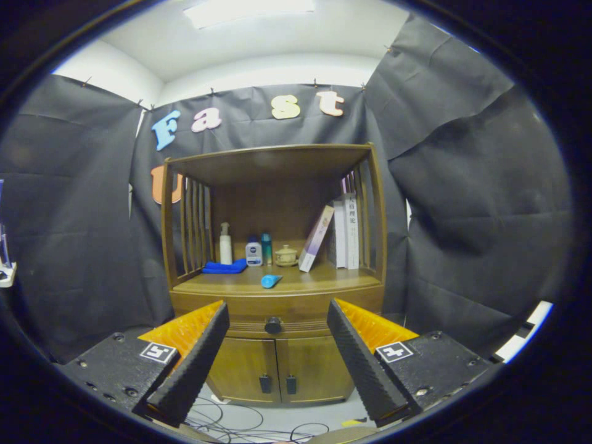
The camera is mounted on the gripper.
### how far away is the spot at (385, 156) from the camera in this shot
1119 millimetres.

### Let me know the depth of the spot at (304, 176).
711 millimetres.

### depth from camera for the spot at (311, 214)
787 millimetres.

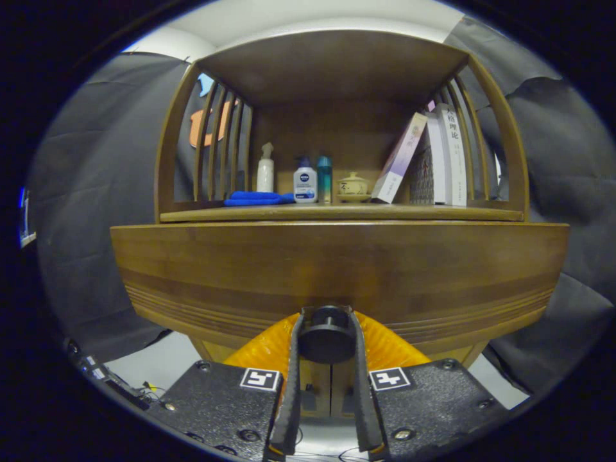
### how far away is the spot at (418, 291) from the camera in this shot
154 millimetres.

### Let me know the depth of the spot at (413, 90).
369 millimetres.

### depth from camera for the spot at (336, 269)
163 millimetres.

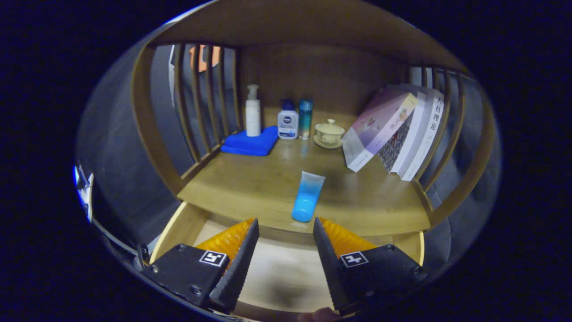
### how far away is the spot at (351, 157) from the camera in this shot
298 millimetres.

### Let me know the depth of the spot at (219, 171).
276 millimetres.

### depth from camera for the spot at (327, 116)
395 millimetres.

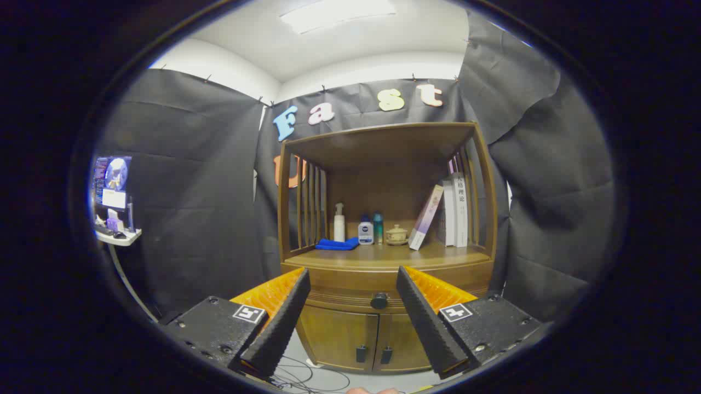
### how far away is the spot at (452, 110) from the camera in this shot
1010 millimetres.

### Let me know the depth of the spot at (483, 248).
349 millimetres.

### depth from camera for the spot at (243, 191)
1093 millimetres.

